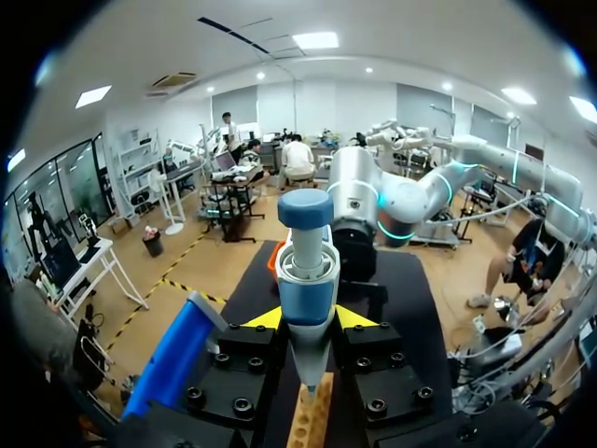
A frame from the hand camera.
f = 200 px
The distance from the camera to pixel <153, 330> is 1.13 metres.
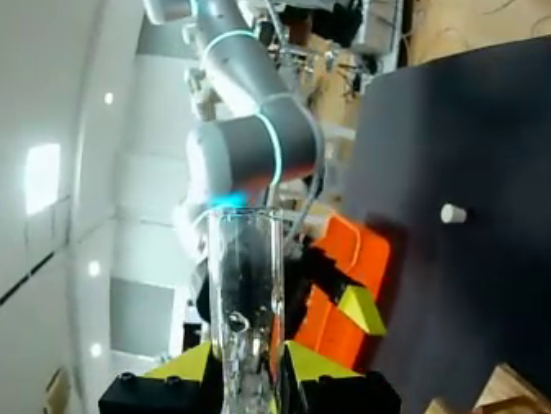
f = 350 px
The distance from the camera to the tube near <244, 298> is 0.10 metres.
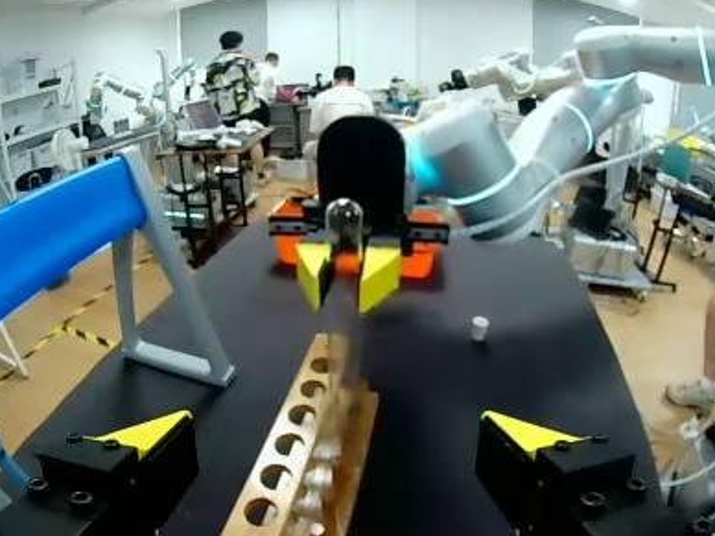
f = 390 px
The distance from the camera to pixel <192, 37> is 5.06 metres.
